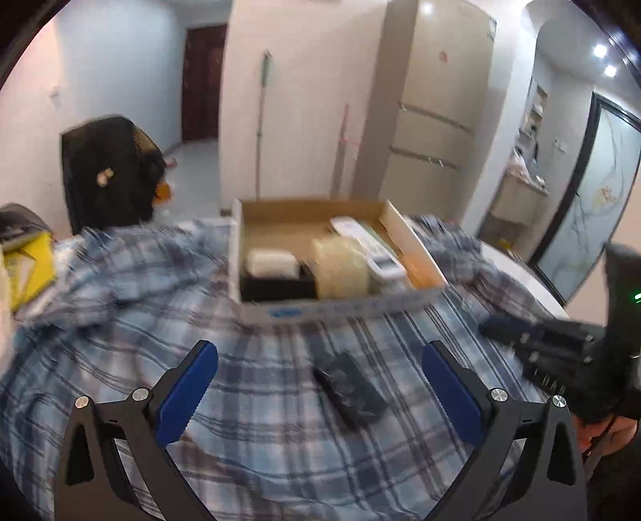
What depth does the camera see the box at pixel x=340, y=306 at (mm)? No need to be exact.
Answer: The distance between the camera and the box at pixel x=340, y=306 comes out to 233 mm.
The cream round tin at pixel x=340, y=272 is further than the black flat case at pixel x=351, y=386 by how much (mm)? No need to be exact.
Answer: The cream round tin at pixel x=340, y=272 is more remote from the camera than the black flat case at pixel x=351, y=386 by 37 mm.
Less than 140 mm between the lens and the black tray at pixel x=277, y=289? Return a boolean.
Answer: False
From the blue plaid cloth at pixel x=120, y=320, how far is the black tray at pixel x=277, y=289 (mm)? No need to be exact.
Answer: The real-world distance between the blue plaid cloth at pixel x=120, y=320 and the black tray at pixel x=277, y=289 is approximately 175 mm.
